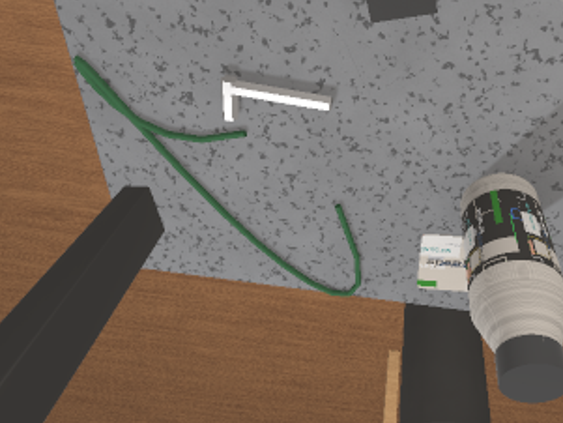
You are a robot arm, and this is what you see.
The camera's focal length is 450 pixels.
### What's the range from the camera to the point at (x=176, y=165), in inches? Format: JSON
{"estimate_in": 11.8}

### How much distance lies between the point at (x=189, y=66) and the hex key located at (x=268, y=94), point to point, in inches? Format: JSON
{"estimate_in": 1.8}

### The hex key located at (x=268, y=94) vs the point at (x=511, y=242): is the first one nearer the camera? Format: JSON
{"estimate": false}

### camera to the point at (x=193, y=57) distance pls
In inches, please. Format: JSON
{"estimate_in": 9.8}

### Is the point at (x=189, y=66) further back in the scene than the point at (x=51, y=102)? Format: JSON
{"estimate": false}

